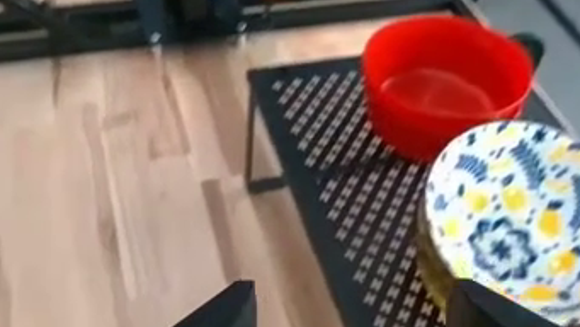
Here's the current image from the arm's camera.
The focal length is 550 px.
| the patterned bowl at column 531, row 208 left-right relation to gripper | Right |
| tool-frame planar TCP move to the red mini bowl at column 449, row 70 | 104 mm to the right; 4 mm up |
| depth to the patterned bowl at column 531, row 208 | 334 mm |
